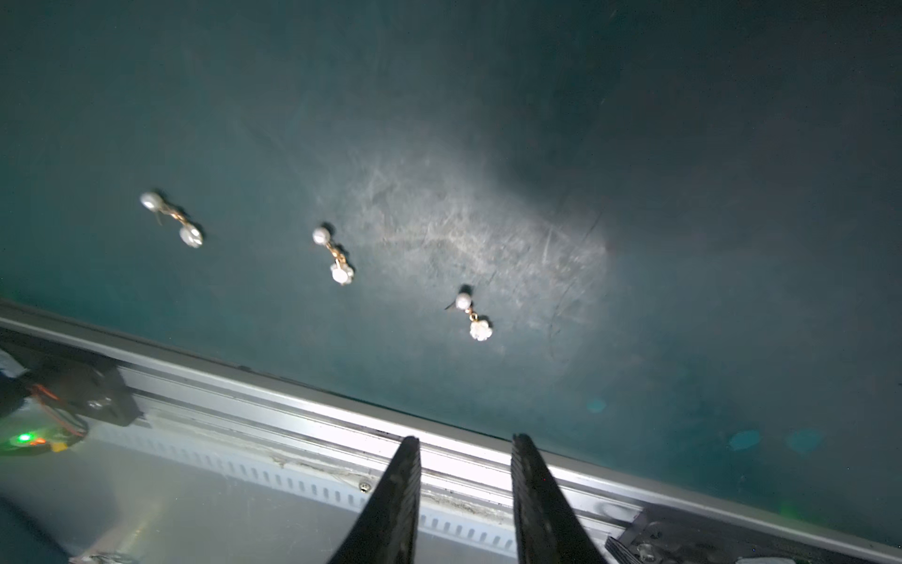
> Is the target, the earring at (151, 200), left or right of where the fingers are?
left
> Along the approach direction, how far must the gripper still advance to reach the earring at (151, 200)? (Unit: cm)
10.4
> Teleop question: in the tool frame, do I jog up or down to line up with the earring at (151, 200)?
up
